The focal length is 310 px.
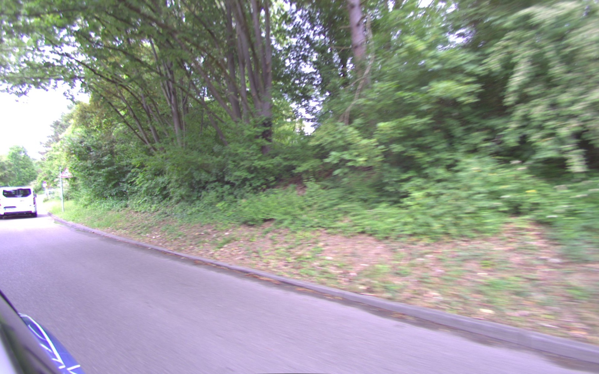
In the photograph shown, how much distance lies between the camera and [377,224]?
215 inches

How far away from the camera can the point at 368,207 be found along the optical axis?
624 cm

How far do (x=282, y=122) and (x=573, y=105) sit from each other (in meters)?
5.97

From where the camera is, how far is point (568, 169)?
16.5 feet

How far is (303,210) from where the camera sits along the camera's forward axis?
23.7 feet

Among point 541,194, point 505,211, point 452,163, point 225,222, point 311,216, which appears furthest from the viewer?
point 225,222

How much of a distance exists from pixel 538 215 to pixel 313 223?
3769 millimetres

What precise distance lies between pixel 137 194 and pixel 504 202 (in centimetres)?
1643

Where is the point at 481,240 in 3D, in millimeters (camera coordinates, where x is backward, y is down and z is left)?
(-4580, 787, -2747)

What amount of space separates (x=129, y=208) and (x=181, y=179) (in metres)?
6.09

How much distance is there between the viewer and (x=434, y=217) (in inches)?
201

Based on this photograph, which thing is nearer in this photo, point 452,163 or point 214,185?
point 452,163

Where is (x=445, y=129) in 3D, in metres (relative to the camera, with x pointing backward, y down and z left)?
(-5.98, -1.06, -2.90)

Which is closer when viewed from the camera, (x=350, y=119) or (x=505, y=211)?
(x=505, y=211)

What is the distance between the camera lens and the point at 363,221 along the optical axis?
5840 millimetres

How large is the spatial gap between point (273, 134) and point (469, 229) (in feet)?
23.1

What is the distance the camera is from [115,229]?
1167 centimetres

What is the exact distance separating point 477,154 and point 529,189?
3.78 ft

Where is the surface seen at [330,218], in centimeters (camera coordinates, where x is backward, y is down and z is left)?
(-638, 65, -74)

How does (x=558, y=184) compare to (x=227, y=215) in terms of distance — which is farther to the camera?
(x=227, y=215)

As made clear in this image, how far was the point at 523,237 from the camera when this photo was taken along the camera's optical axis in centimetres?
431

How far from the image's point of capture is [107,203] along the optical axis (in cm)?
1718

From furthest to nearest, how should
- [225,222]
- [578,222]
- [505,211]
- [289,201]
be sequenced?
[225,222] > [289,201] > [505,211] > [578,222]
